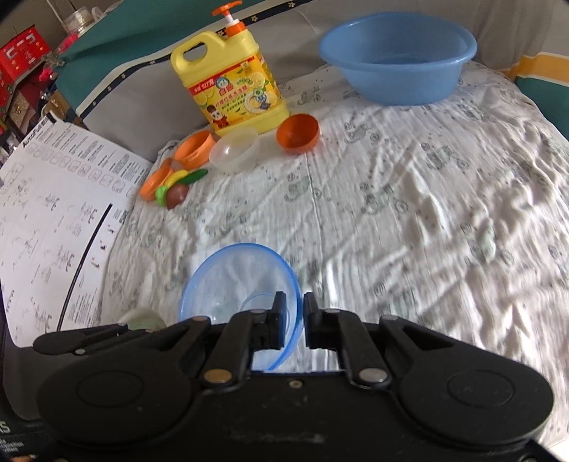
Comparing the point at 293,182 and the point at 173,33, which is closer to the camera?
the point at 293,182

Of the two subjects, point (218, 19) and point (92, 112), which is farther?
point (92, 112)

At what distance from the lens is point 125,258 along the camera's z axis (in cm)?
44.5

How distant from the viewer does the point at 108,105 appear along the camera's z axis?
1.840 ft

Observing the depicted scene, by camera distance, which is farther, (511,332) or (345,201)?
(345,201)

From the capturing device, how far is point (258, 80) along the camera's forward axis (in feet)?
1.287

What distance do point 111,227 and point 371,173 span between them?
0.591 meters

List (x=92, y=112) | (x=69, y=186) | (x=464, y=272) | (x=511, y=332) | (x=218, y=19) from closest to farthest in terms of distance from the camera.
(x=511, y=332), (x=464, y=272), (x=218, y=19), (x=69, y=186), (x=92, y=112)

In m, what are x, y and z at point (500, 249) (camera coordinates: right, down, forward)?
(0.197, 0.014, 0.196)

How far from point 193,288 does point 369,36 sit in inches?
21.80

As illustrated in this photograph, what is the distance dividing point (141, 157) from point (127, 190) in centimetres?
15.5

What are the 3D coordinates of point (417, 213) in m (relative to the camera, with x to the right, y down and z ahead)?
(0.130, -0.022, 0.259)

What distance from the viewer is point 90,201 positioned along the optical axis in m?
0.528

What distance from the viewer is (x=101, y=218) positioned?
529 mm

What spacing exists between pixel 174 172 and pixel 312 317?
1.741ft

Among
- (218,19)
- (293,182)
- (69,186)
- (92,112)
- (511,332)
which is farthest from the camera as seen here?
(92,112)

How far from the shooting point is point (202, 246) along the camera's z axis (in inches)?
14.02

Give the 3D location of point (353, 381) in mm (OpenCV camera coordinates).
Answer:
(14, 35, 54)

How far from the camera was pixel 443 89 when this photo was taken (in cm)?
31.7

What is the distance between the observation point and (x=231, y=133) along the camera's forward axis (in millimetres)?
443

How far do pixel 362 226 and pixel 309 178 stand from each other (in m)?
0.114

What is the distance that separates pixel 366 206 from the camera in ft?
0.958

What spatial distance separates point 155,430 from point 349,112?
452 millimetres
